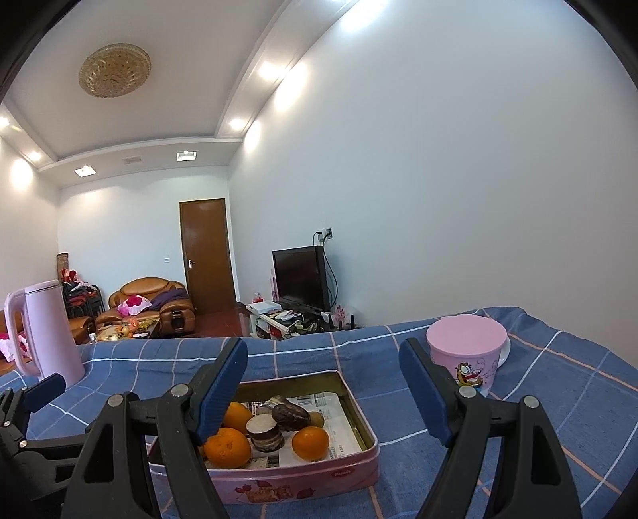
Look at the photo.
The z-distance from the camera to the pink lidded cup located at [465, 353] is 21 centimetres.
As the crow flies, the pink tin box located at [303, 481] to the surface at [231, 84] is 322 centimetres.
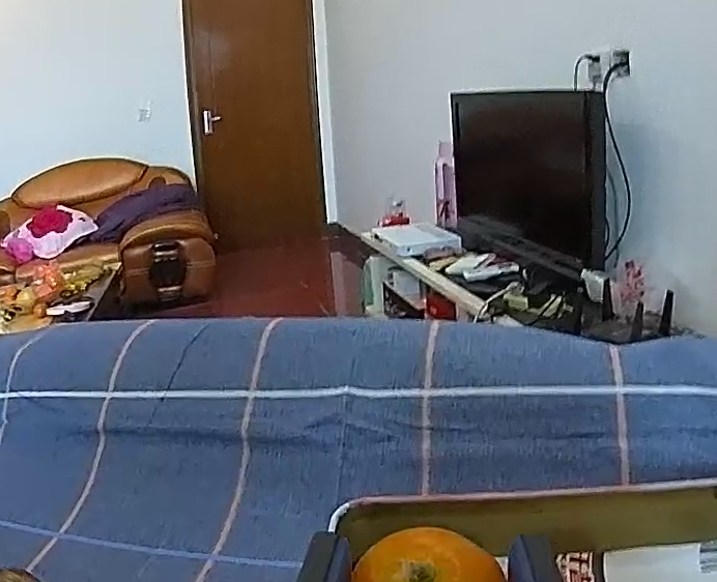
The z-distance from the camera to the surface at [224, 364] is 33 centimetres.
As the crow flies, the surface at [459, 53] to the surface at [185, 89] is 235 centimetres.
